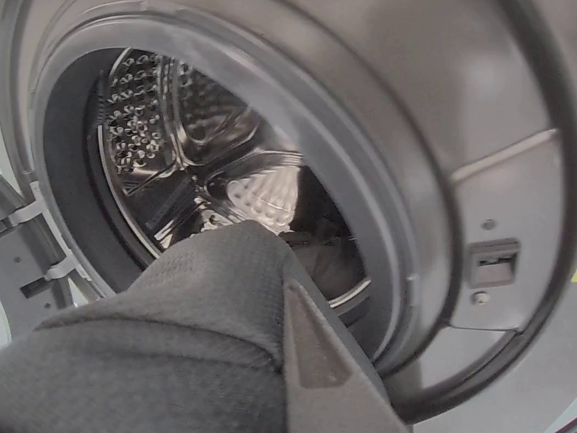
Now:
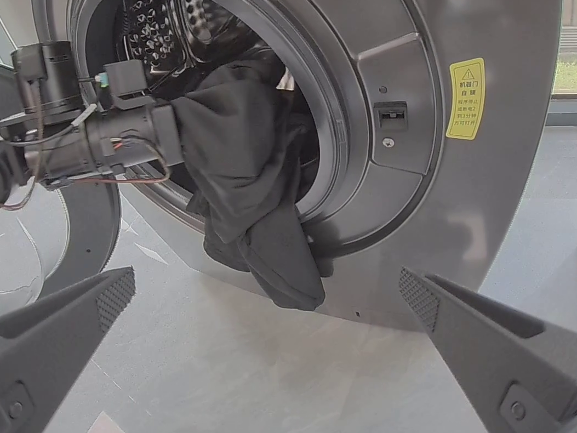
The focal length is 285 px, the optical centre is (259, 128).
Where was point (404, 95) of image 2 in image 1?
[519, 229]
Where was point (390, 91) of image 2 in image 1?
[500, 226]
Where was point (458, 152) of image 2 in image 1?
out of view
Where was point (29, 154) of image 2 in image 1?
moved
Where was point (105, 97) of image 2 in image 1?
moved
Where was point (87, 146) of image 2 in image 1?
moved
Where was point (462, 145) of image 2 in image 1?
out of view
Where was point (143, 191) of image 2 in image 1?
hidden
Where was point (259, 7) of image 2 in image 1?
[295, 92]
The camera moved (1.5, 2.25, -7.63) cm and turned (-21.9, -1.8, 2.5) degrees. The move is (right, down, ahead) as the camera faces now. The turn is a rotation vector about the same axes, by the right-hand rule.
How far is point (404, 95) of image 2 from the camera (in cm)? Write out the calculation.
In image 1: (519, 229)
Lens distortion: too large to triangulate
Estimated depth ≈ 16.4 cm
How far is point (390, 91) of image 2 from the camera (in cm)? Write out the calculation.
In image 1: (500, 226)
Lens distortion: too large to triangulate
Estimated depth ≈ 16.8 cm
